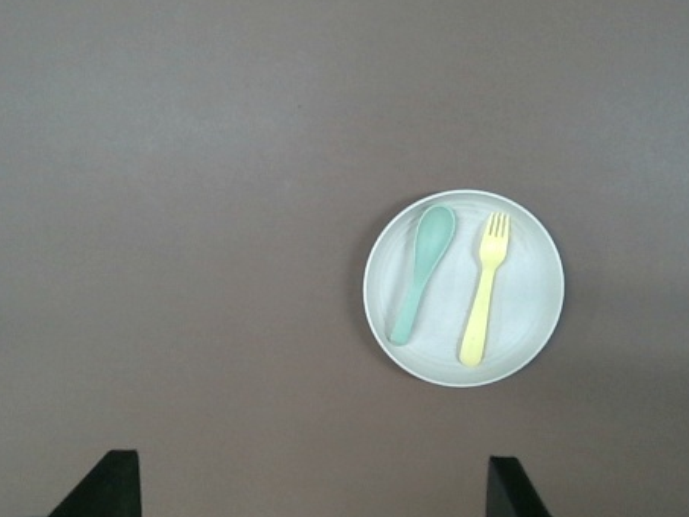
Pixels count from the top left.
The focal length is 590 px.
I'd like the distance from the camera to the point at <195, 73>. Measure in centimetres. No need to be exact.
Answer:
About 59 cm.
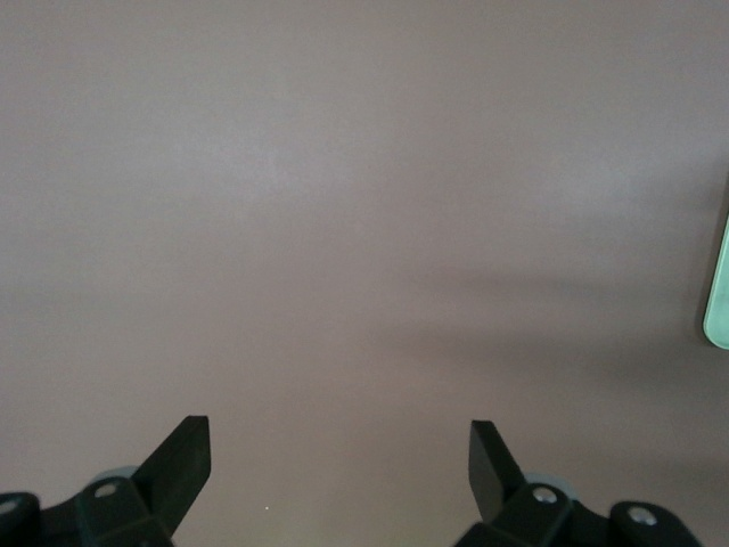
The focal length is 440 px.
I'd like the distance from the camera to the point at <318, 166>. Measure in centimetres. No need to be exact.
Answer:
About 57 cm.
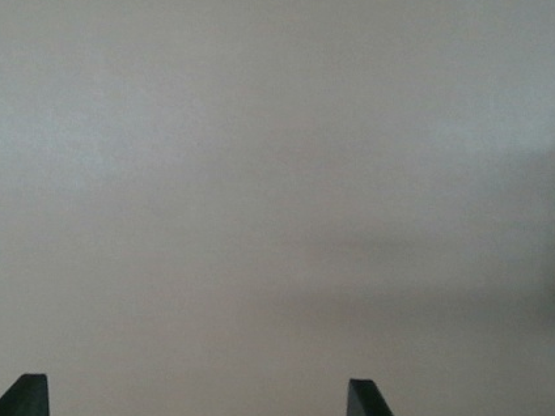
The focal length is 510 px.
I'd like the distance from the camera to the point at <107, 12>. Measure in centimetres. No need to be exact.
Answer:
About 61 cm.
